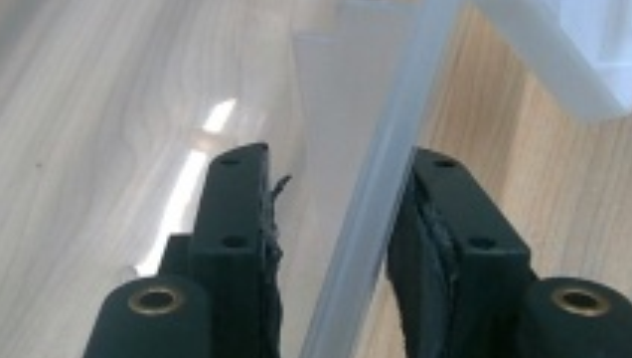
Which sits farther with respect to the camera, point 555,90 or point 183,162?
point 183,162

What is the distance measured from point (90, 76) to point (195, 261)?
16.0 centimetres

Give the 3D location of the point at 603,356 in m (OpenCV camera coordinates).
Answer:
(0.029, 0.018, 0.066)

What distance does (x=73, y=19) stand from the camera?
234 millimetres

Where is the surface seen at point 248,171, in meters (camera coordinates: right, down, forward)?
(-0.011, -0.001, 0.102)

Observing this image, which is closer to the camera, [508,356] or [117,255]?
[508,356]

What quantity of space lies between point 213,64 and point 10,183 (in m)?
0.076

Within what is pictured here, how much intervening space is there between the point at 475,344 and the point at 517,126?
0.426 feet

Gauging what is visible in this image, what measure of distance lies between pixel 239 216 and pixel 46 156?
0.456 ft

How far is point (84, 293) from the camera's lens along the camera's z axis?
17.9 centimetres

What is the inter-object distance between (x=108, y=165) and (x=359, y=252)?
0.133m

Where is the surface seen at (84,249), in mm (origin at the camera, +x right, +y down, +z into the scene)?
(-68, 21, 186)

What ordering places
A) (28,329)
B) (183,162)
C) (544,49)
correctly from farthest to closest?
1. (183,162)
2. (28,329)
3. (544,49)

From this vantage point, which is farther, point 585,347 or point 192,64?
point 192,64

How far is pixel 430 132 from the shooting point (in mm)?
200

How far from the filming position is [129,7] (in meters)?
0.235

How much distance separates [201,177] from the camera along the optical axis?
7.75 inches

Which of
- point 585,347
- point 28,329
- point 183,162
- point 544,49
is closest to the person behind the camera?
point 585,347

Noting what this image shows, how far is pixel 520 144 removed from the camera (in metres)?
0.196

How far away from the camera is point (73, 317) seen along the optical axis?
0.576 feet

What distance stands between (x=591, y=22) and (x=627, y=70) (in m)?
0.014

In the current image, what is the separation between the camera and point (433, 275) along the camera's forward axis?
85 millimetres

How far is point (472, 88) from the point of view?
208 millimetres
